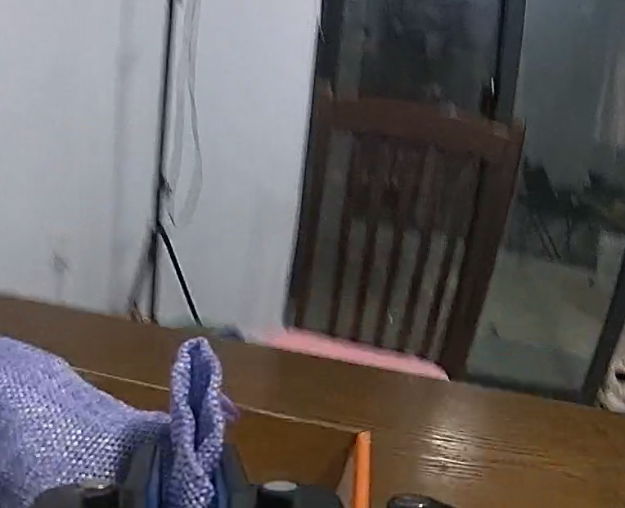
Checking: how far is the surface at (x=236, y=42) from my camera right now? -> 1.73 m from the camera.
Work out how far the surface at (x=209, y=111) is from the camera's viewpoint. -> 1.79 m, roughly.
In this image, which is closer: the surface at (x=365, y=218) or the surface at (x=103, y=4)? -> Should be the surface at (x=365, y=218).
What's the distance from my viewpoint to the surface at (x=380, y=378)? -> Depth: 0.56 m.
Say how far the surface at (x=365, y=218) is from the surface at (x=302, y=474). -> roughly 0.92 m
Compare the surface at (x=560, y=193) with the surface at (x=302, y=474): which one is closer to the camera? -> The surface at (x=302, y=474) is the nearer one.
